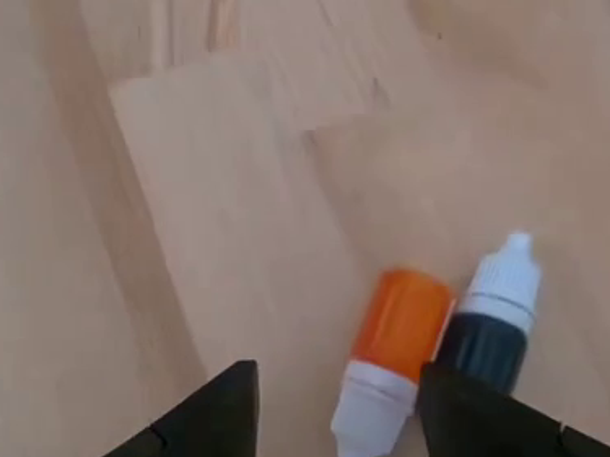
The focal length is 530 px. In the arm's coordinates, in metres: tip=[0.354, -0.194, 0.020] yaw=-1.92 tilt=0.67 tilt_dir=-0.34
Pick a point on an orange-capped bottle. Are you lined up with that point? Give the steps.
Orange-capped bottle: at (386, 366)
Spot straight below the gripper: (337, 400)
Gap right in the image: about 0.011 m
Gap up in the image: about 0.007 m
Image right, in the arm's axes = (cos(yaw), sin(yaw)) = (cos(-1.92), sin(-1.92)) = (-0.342, -0.940)
Image up, in the arm's axes = (-sin(yaw), cos(yaw)) = (0.940, -0.342)
Move = gap right * image right + gap up * image up = 0.011 * (-0.342, -0.940) + 0.007 * (0.940, -0.342) = (0.003, -0.013) m
Goal = tip + move = (0.354, -0.194) + (0.003, -0.013) = (0.357, -0.207) m
Distance to move = sqrt(0.003^2 + (-0.013)^2) = 0.013 m
Lined up (within 0.02 m)? 0.013 < 0.02, so yes
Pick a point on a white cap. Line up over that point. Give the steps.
White cap: at (506, 280)
Spot straight below the gripper: (337, 400)
Gap right in the image: about 0.041 m
Gap up in the image: about 0.028 m
Image right, in the arm's axes = (cos(yaw), sin(yaw)) = (cos(-1.92), sin(-1.92)) = (-0.342, -0.940)
Image up, in the arm's axes = (-sin(yaw), cos(yaw)) = (0.940, -0.342)
Move = gap right * image right + gap up * image up = 0.041 * (-0.342, -0.940) + 0.028 * (0.940, -0.342) = (0.012, -0.048) m
Goal = tip + move = (0.354, -0.194) + (0.012, -0.048) = (0.366, -0.242) m
Distance to move = sqrt(0.012^2 + (-0.048)^2) = 0.049 m
Lined up before the move (within 0.02 m)? 0.049 >= 0.02, so no
